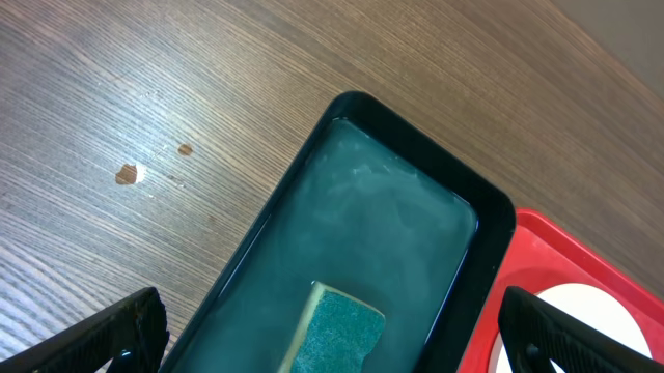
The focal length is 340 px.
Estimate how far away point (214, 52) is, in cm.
27.5
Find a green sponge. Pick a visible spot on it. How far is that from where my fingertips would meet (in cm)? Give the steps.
Where the fingertips would meet: at (329, 306), depth ≈ 9.5 cm
Green sponge: at (342, 324), depth ≈ 24.0 cm
Ahead = object depth - fingertip depth = 24.0 - 9.5 = 14.5 cm
Right of the fingertips ≈ 0.8 cm
Down from the fingertips ≈ 6.5 cm
Total distance = √(ahead² + right² + down²) = √(14.5² + 0.8² + 6.5²) = 15.9 cm
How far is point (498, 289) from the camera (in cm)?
31.1
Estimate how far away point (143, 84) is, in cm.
25.6
